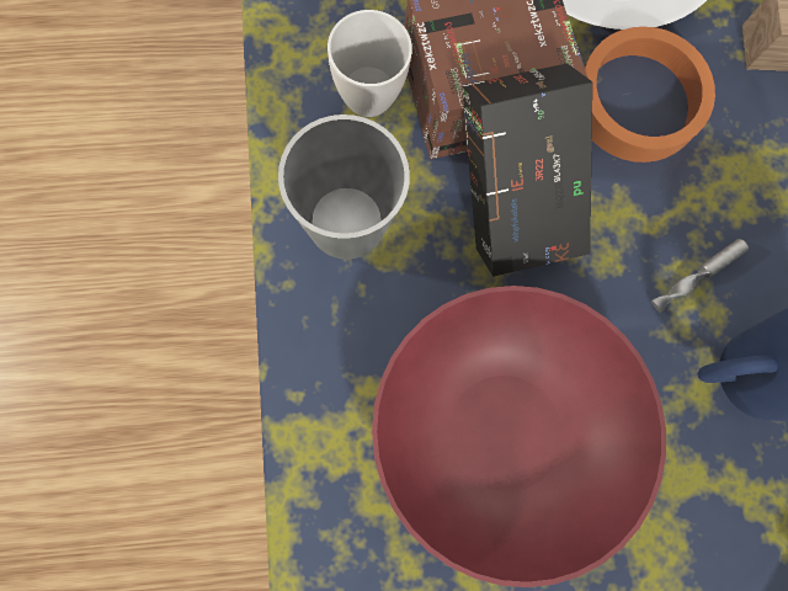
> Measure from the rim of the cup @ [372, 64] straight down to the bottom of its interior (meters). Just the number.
0.057
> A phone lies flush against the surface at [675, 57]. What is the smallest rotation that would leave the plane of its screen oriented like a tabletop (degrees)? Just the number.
90
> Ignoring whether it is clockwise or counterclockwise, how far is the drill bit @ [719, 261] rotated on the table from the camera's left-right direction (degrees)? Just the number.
35
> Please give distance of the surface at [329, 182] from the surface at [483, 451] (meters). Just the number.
0.207
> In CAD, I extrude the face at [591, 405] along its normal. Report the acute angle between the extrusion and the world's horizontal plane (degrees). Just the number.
50
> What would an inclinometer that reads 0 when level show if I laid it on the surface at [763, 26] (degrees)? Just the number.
90
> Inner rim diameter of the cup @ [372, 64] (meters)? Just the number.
0.051
